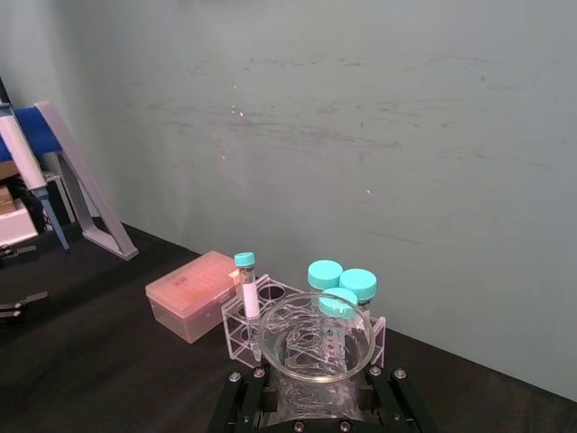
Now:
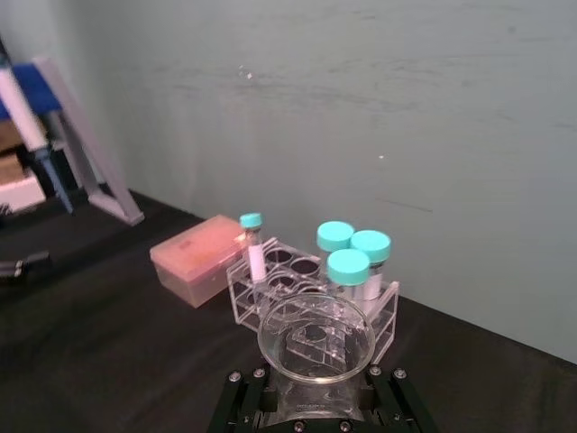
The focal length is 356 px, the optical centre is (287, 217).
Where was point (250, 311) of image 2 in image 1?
[243, 347]
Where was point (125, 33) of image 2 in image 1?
[122, 73]
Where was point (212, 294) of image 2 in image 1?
[206, 330]
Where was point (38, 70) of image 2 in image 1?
[39, 114]
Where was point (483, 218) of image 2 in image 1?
[467, 250]
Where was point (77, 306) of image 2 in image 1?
[72, 344]
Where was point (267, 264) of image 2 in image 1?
[260, 301]
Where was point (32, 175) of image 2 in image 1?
[22, 207]
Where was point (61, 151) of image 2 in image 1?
[53, 182]
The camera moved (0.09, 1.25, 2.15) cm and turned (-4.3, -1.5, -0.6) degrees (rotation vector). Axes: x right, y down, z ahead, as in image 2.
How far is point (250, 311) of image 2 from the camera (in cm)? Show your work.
Match in image 1: (243, 347)
Lens distortion: small
Corrected for the turn = (243, 347) rotated by (4.3, 1.5, 0.6) degrees = (252, 317)
Disparity in y = 317 - 311 = 6 px, too small to triangulate
Estimated depth ~ 40.3 cm
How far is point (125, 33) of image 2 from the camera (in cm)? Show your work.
Match in image 1: (122, 73)
Lens distortion: small
Corrected for the turn = (122, 73) rotated by (4.3, 1.5, 0.6) degrees = (129, 41)
Disparity in y = 41 - 33 = 8 px, too small to triangulate
Estimated depth ~ 100.6 cm
